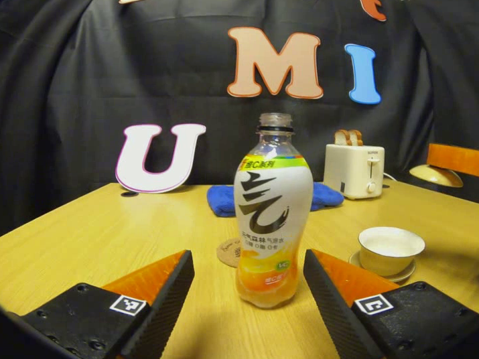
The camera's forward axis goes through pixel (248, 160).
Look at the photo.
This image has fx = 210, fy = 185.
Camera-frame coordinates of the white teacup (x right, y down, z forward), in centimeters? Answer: (18.3, 12.3, 21.2)
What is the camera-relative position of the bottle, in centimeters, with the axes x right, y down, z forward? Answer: (1.7, 1.8, 14.0)
